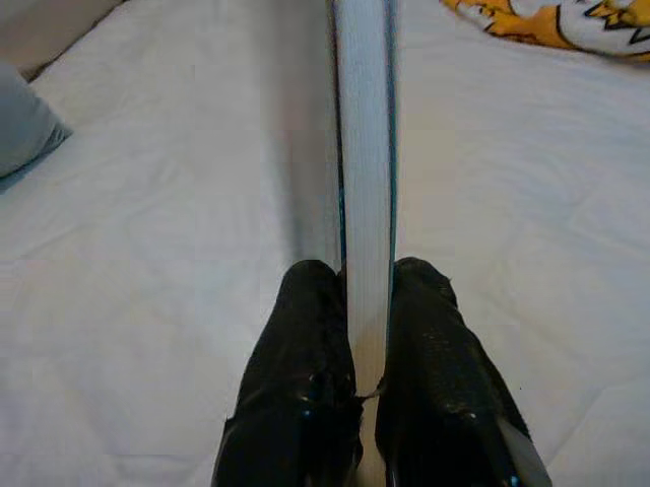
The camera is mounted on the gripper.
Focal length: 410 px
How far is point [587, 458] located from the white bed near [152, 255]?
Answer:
12.8 inches
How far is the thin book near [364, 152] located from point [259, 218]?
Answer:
11.8 inches
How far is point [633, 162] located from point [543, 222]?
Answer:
5.6 inches
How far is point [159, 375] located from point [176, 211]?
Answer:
6.2 inches
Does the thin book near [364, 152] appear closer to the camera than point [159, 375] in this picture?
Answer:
yes
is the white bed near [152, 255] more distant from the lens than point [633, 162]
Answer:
no
